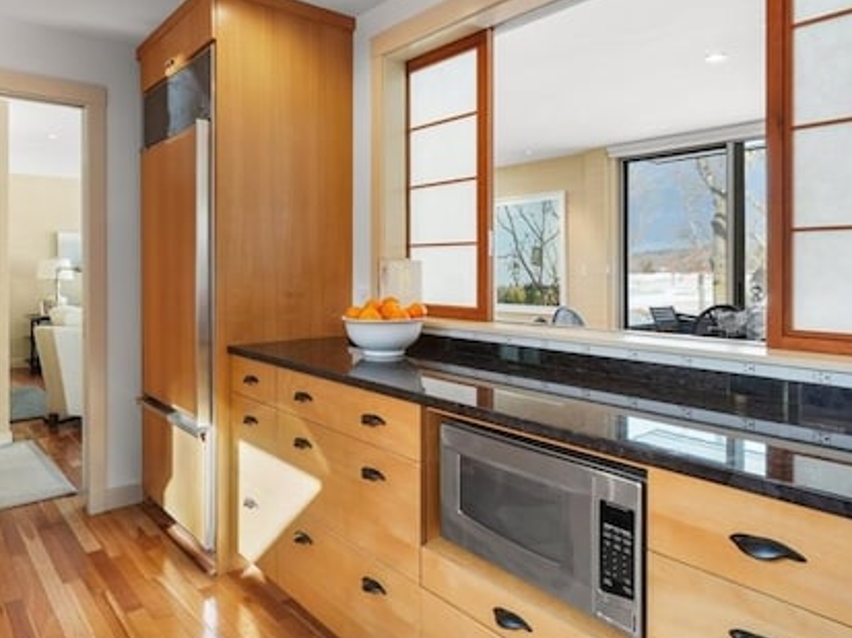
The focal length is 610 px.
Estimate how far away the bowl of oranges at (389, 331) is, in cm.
229.7
